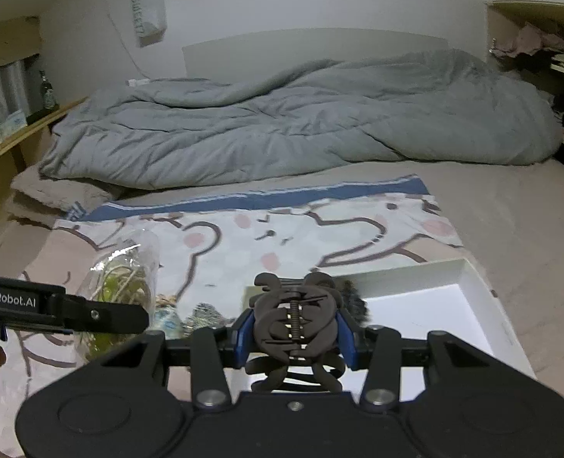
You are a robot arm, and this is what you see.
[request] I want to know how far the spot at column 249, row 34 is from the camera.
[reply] About 0.984 metres from the camera.
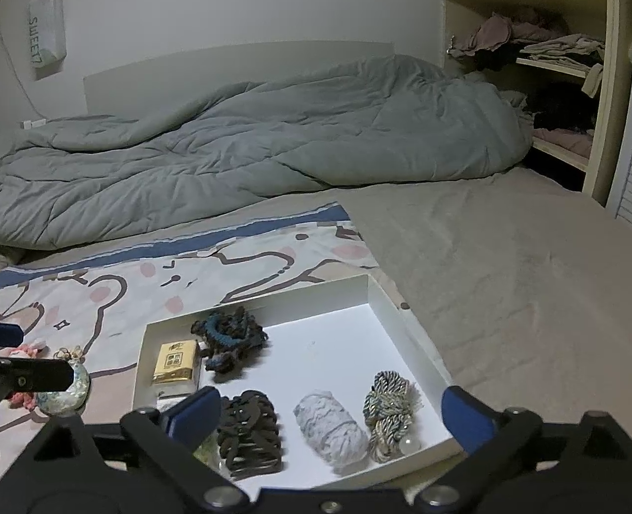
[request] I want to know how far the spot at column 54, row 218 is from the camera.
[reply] About 0.749 metres from the camera.
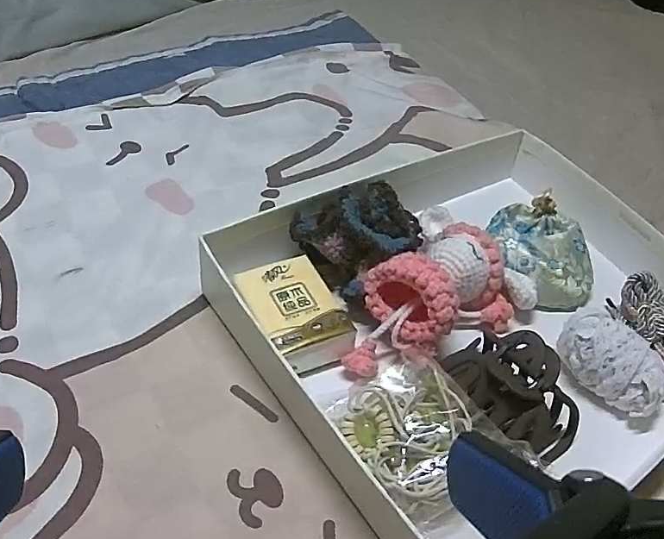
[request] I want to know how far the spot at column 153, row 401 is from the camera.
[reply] About 0.354 metres from the camera.
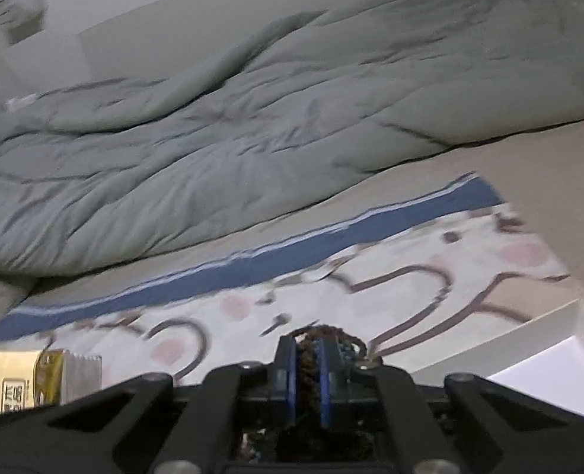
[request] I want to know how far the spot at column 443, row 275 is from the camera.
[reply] About 0.502 metres from the camera.
